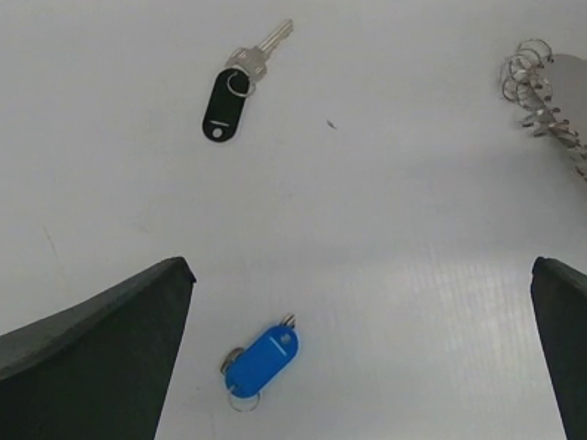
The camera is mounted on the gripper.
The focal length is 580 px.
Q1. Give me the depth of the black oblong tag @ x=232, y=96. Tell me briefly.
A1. That's 362 mm.

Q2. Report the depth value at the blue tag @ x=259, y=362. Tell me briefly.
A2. Looks like 334 mm.

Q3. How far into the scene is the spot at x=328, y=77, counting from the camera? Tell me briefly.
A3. Around 362 mm.

